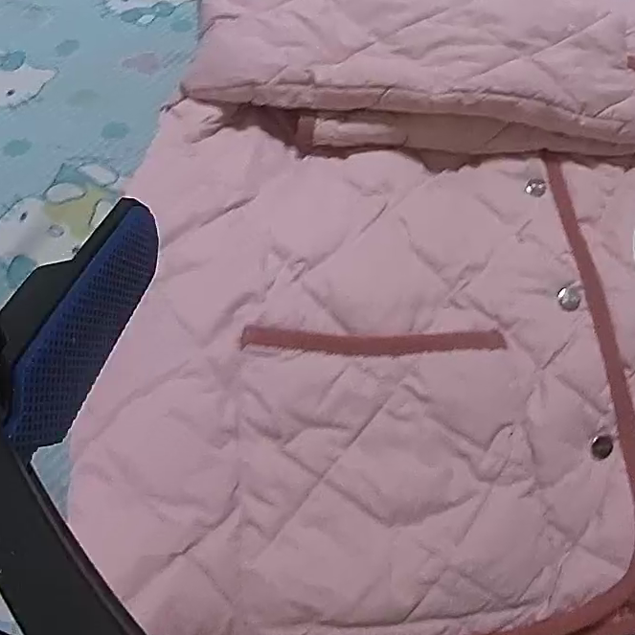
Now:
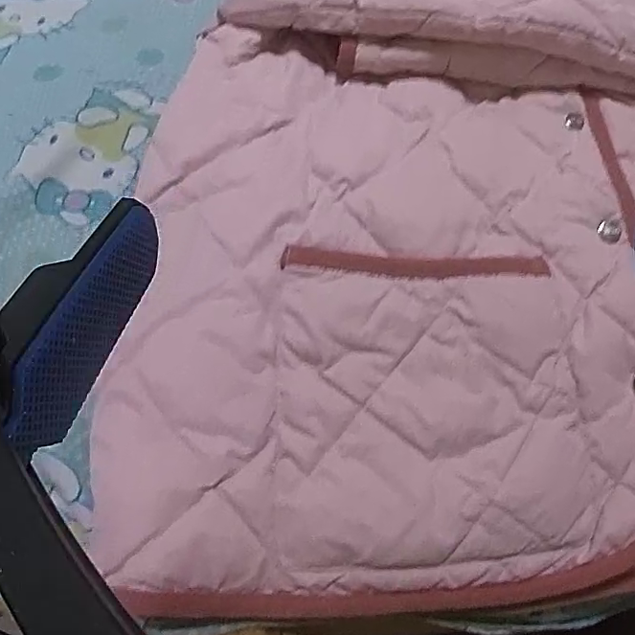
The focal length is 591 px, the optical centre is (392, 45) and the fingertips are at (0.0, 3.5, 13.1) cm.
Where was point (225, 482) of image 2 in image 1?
[193, 548]
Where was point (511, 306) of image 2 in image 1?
[466, 380]
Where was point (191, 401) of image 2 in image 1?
[158, 474]
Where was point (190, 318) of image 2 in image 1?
[155, 396]
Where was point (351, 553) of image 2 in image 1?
[314, 612]
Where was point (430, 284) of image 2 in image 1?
[385, 362]
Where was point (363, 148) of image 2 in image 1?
[321, 226]
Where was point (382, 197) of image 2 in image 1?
[340, 276]
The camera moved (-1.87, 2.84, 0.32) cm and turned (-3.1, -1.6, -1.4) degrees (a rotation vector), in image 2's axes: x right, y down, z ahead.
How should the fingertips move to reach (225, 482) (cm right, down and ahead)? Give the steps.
Match in image 1: (193, 548)
Lens distortion: too large to triangulate
Depth by eye ≈ 19.4 cm
Right of the camera ≈ -7.2 cm
Down from the camera ≈ 18.7 cm
Offset = (right, down, depth) - fingertips = (-7.2, 18.7, 19.4) - (0.0, 3.5, 13.1) = (-7.2, 15.2, 6.3) cm
Between the fingers? no
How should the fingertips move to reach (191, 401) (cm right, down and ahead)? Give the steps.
Match in image 1: (158, 474)
Lens distortion: too large to triangulate
Depth by eye ≈ 21.5 cm
Right of the camera ≈ -8.9 cm
Down from the camera ≈ 15.7 cm
Offset = (right, down, depth) - fingertips = (-8.9, 15.7, 21.5) - (0.0, 3.5, 13.1) = (-8.9, 12.2, 8.4) cm
Between the fingers? no
